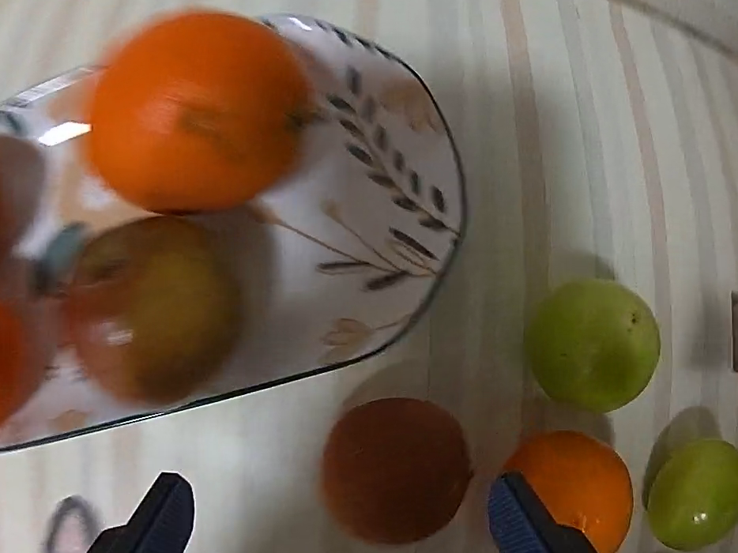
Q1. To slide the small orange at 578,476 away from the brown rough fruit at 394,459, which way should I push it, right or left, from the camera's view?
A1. Right

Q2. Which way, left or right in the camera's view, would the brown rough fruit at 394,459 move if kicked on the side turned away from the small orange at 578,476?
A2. Right

